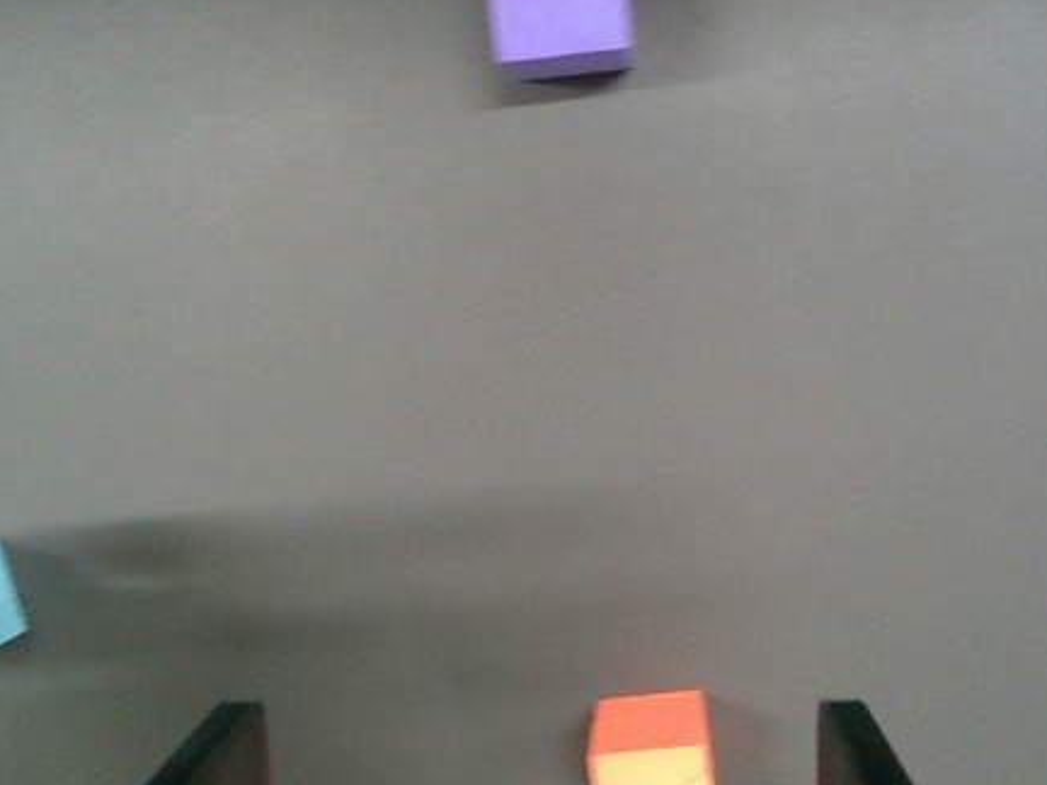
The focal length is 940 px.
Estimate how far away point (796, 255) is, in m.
0.498
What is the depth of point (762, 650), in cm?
54.2
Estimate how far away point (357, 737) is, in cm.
57.6
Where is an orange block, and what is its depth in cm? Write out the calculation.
Pixel: (653, 757)
Endpoints: (589, 780), (712, 769)
Apparent span = √((712 - 589)² + (780 - 769)²) = 123 px
True span ≈ 6.6 cm
Depth = focal length · true span / apparent span = 940 · 6.6 / 123 = 50.4 cm
